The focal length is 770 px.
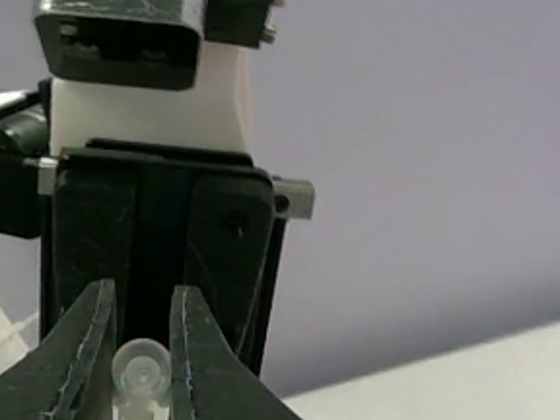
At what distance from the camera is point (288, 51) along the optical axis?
74.4cm

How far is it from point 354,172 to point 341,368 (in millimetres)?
222

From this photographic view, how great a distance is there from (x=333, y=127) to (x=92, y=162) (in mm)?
591

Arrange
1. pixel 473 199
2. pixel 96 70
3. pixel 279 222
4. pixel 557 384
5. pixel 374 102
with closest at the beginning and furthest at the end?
pixel 96 70, pixel 279 222, pixel 557 384, pixel 374 102, pixel 473 199

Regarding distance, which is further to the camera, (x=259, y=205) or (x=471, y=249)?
(x=471, y=249)

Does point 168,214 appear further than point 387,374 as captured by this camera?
No

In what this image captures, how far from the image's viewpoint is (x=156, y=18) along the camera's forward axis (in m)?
0.178

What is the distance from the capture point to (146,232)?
0.202 meters

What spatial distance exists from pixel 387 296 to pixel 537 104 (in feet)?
0.818

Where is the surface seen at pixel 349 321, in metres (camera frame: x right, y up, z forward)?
(0.072, -0.121, 0.843)

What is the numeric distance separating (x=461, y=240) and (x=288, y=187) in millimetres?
652

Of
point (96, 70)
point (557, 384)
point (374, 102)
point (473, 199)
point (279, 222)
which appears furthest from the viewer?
point (473, 199)

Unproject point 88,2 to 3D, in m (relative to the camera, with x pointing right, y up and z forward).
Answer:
(-0.045, 0.049, 0.176)

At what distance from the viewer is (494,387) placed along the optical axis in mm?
742

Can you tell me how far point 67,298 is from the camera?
0.658 feet

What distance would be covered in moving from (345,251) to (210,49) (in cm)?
62.8

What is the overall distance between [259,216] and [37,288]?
61.6 centimetres

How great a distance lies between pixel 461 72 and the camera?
78.7 cm

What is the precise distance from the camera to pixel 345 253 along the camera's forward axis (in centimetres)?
82.0

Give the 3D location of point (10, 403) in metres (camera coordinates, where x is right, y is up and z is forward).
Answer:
(-0.031, -0.022, 0.084)

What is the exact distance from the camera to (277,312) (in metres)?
0.826

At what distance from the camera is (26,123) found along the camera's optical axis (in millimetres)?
325

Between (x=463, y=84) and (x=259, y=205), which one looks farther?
(x=463, y=84)
